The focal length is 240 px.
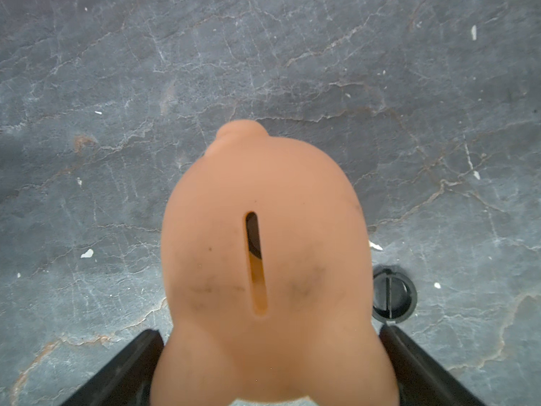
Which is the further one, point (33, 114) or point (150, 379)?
point (33, 114)

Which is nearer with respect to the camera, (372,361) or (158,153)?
(372,361)

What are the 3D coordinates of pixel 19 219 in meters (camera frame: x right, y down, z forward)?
(-0.206, 0.012, 0.197)

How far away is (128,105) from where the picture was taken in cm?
18.4

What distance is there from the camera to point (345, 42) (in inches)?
6.67

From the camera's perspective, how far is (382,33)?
16.7 centimetres

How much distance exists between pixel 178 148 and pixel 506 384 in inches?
11.48

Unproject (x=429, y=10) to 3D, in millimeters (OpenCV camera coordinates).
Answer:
(109, -122, 164)

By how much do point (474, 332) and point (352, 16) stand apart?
229 mm

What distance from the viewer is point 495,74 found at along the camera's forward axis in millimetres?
164

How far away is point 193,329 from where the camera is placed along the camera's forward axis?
79mm

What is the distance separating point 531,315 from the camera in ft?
0.57

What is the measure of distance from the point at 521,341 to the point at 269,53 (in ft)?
0.87

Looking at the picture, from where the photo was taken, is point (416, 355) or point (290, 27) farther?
point (290, 27)

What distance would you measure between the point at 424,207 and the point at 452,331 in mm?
88

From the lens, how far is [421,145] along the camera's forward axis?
0.559 feet

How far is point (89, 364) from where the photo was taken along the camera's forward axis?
201 millimetres

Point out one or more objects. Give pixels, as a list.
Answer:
- peach pig (305, 230)
